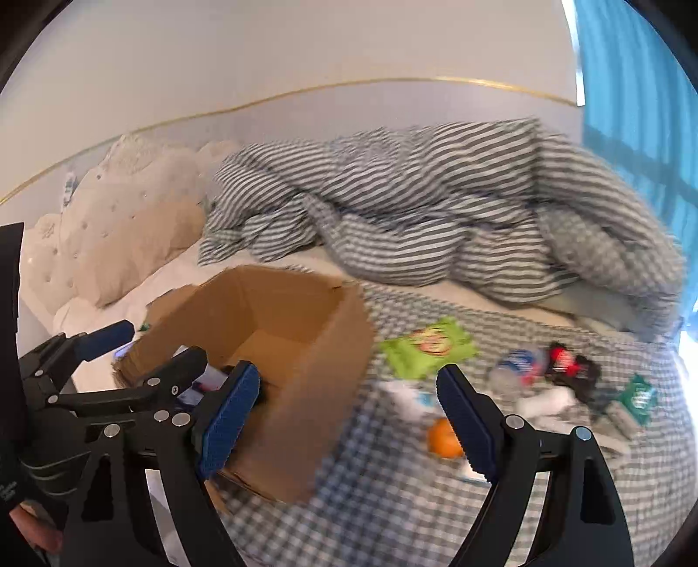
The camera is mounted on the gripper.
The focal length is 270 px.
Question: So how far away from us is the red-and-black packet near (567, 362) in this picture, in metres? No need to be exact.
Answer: 0.33 m

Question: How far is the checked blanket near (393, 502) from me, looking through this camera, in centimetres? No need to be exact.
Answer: 24 cm

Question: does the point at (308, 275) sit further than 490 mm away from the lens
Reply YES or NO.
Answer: NO

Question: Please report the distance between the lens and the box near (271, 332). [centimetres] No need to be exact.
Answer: 49 cm

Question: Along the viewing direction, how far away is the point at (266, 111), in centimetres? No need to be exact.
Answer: 132 cm

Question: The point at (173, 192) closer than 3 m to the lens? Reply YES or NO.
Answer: YES

